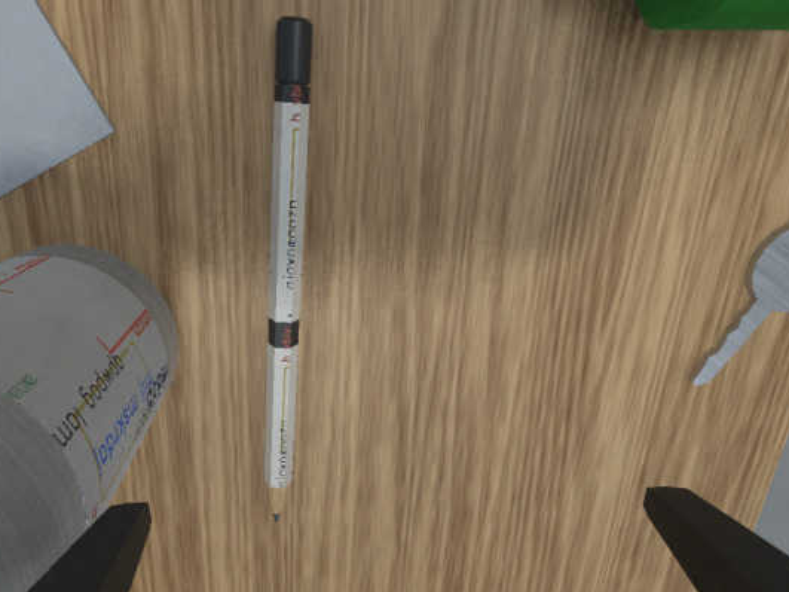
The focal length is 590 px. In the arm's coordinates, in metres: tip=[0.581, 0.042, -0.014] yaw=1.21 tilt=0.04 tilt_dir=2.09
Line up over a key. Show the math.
Key: pixel (768, 292)
Spot straight below the gripper: (357, 326)
Error right in the picture ≈ 0.116 m
Error up in the picture ≈ 0.006 m
Picture right, in the arm's axes = (cos(yaw), sin(yaw)) = (cos(1.21), sin(1.21)) = (0.353, 0.936)
Picture up, in the arm's axes = (-sin(yaw), cos(yaw)) = (-0.936, 0.353)
Move = error right · picture right + error up · picture up = 0.116 · (0.353, 0.936) + 0.006 · (-0.936, 0.353) = (0.035, 0.111) m
New position = tip + move = (0.581, 0.042) + (0.035, 0.111) = (0.616, 0.153) m
Length of the move = √(0.035² + 0.111²) = 0.116 m
Already lined up (within 0.02 m)? 0.116 ≥ 0.02, so no
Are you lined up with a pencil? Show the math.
Pencil: pixel (286, 247)
Spot straight below the gripper: (357, 326)
Error right in the picture ≈ -0.019 m
Error up in the picture ≈ 0.025 m
Picture right, in the arm's axes = (cos(yaw), sin(yaw)) = (cos(1.21), sin(1.21)) = (0.353, 0.936)
Picture up, in the arm's axes = (-sin(yaw), cos(yaw)) = (-0.936, 0.353)
Move = error right · picture right + error up · picture up = -0.019 · (0.353, 0.936) + 0.025 · (-0.936, 0.353) = (-0.030, -0.009) m
New position = tip + move = (0.581, 0.042) + (-0.030, -0.009) = (0.551, 0.033) m
Length of the move = √((-0.030)² + (-0.009)²) = 0.031 m
Lined up (within 0.02 m)? 0.031 ≥ 0.02, so no
